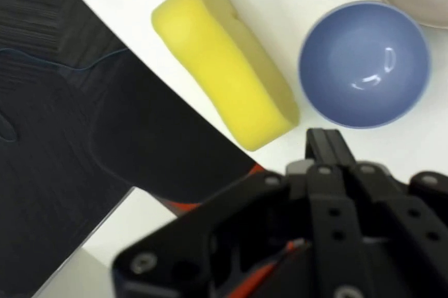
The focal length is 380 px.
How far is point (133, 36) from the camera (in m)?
0.571
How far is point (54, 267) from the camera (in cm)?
178.5
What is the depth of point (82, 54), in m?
1.399
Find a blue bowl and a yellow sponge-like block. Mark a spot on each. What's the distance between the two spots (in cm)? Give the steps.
Blue bowl: at (365, 57), depth ≈ 50.1 cm
Yellow sponge-like block: at (211, 42), depth ≈ 43.3 cm
Gap in the image plane ≈ 19.5 cm
Depth gap = 50.1 − 43.3 = 6.8 cm
Distance = √(gap in the image plane² + depth gap²) = √(19.5² + 6.8²) = 20.7 cm
